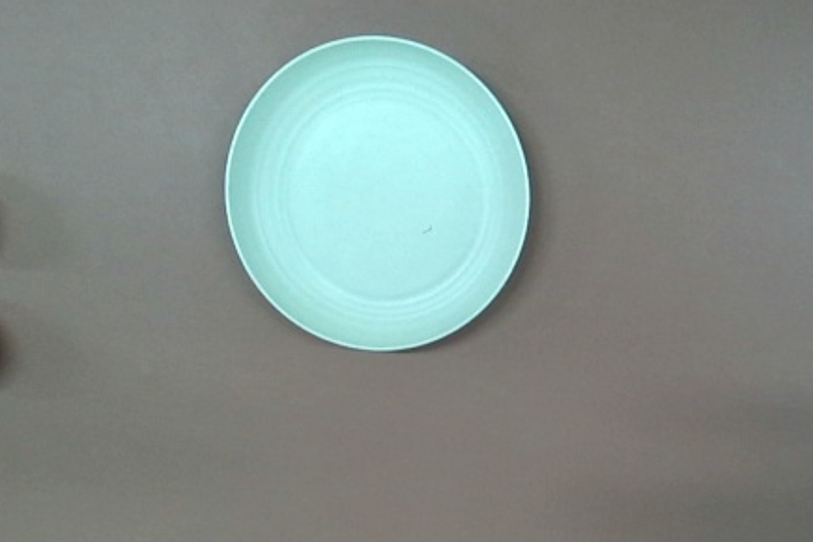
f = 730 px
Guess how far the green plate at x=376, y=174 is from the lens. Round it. approximately 55 cm
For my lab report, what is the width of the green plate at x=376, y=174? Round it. approximately 23 cm
